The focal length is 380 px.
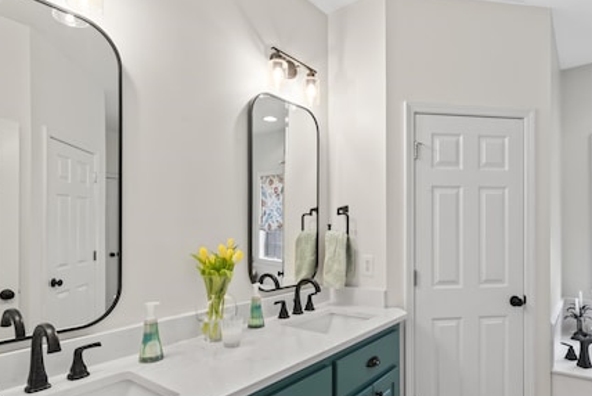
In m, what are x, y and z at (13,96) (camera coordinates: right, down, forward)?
(-0.82, -0.29, 1.23)

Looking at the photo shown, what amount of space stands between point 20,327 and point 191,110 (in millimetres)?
1017

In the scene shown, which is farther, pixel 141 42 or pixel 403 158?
pixel 403 158

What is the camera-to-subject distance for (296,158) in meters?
2.27

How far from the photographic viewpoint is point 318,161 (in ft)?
8.02

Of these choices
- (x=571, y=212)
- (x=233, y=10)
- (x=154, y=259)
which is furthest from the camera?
(x=571, y=212)

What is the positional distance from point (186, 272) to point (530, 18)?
253cm

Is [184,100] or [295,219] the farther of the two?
[295,219]

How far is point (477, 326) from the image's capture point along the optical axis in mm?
2220

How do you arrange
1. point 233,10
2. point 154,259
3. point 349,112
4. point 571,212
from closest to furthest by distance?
point 154,259 < point 233,10 < point 349,112 < point 571,212

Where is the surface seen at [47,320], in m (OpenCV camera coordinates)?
(-0.77, 0.39, 1.28)

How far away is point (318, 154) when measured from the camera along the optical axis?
245 centimetres

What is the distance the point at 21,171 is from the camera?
124 centimetres

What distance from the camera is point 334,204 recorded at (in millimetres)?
2498

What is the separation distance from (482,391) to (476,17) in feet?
7.61

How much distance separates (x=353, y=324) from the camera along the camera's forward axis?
6.32 feet

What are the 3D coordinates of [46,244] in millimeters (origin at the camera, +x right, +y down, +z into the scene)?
(-771, 148, 1288)

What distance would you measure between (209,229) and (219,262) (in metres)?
0.25

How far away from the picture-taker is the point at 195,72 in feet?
5.88

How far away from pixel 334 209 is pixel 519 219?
116cm

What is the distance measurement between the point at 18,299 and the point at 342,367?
113 cm

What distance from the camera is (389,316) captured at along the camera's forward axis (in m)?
1.99

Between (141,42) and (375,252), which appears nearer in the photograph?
(141,42)
